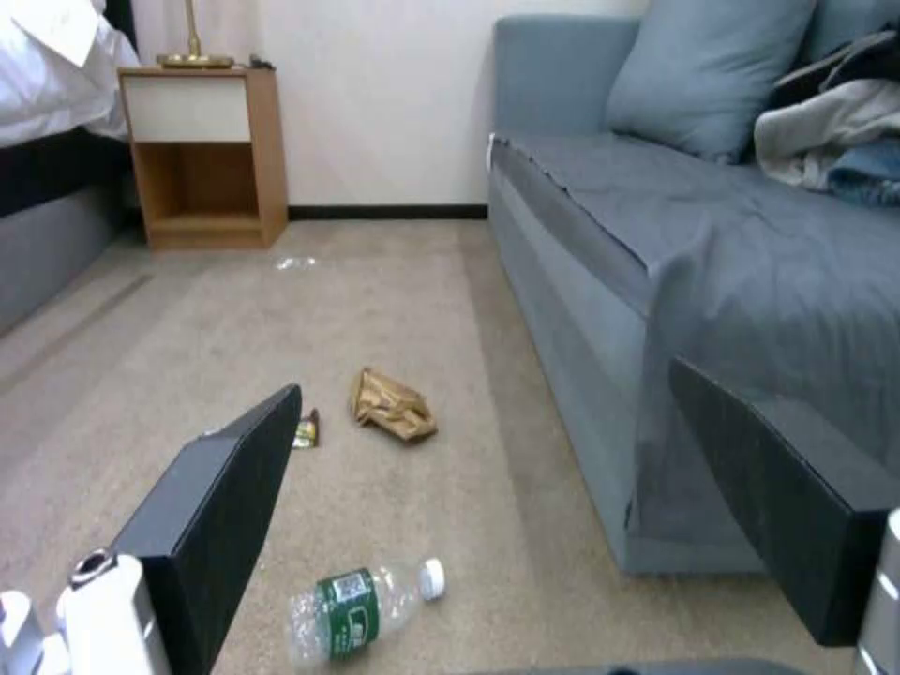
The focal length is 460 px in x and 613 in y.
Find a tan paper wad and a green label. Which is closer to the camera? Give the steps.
Tan paper wad: at (390, 407), depth ≈ 79.2 cm
Green label: at (361, 604), depth ≈ 47.4 cm
Comparison: 47.4 < 79.2
Answer: green label
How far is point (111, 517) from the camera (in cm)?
64.4
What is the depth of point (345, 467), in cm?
73.5
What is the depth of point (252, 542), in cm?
9.0
